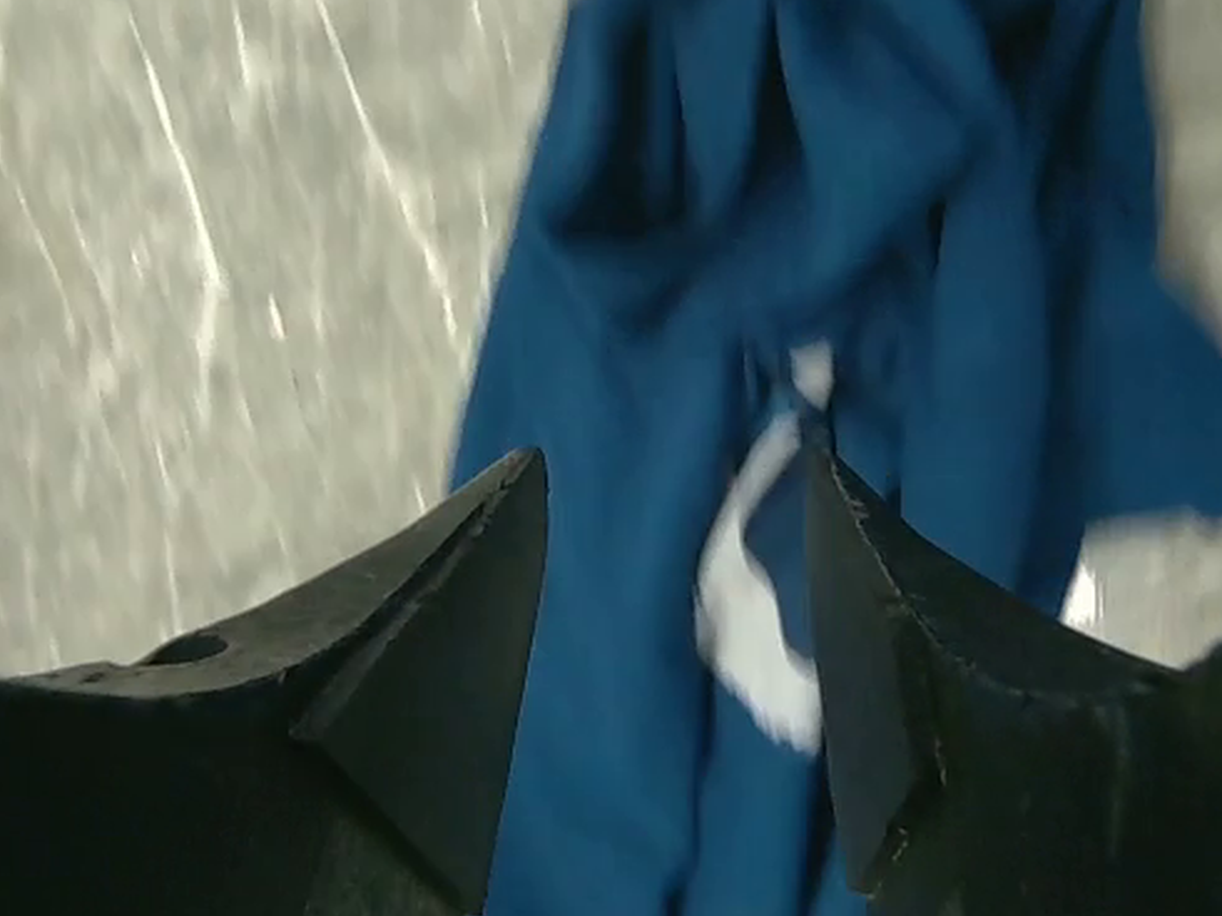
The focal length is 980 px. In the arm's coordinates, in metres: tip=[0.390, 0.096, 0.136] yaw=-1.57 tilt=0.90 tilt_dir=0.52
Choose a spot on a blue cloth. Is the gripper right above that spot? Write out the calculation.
Blue cloth: at (849, 120)
Where the gripper would land: (909, 385)
Gap right in the picture ≈ -0.003 m
Gap up in the picture ≈ 0.059 m
Picture right, in the arm's axes = (cos(yaw), sin(yaw)) = (cos(-1.57), sin(-1.57)) = (0.001, -1.000)
Picture up, in the arm's axes = (-sin(yaw), cos(yaw)) = (1.000, 0.001)
Move = gap right × picture right + gap up × picture up = -0.003 × (0.001, -1.000) + 0.059 × (1.000, 0.001) = (0.059, 0.003) m
Target = tip + move = (0.390, 0.096) + (0.059, 0.003) = (0.449, 0.099) m
Length of the move = √(0.059² + 0.003²) = 0.059 m
Lined up (within 0.02 m)? 0.059 ≥ 0.02, so no
